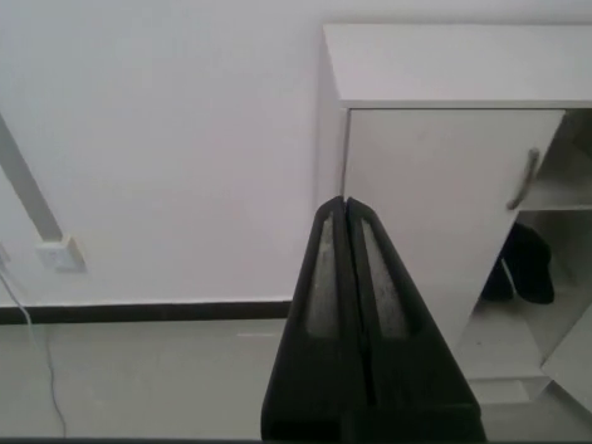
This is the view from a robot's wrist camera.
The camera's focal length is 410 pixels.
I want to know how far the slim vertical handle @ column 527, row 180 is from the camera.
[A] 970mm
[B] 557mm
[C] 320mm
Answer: B
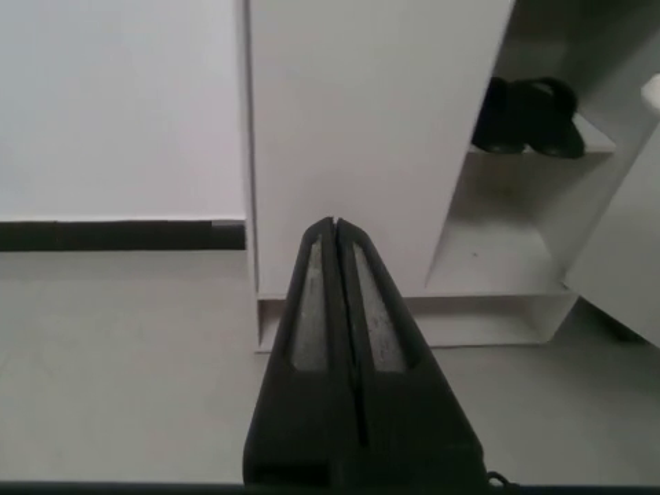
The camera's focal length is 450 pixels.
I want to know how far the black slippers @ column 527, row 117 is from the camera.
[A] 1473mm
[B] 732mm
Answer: B
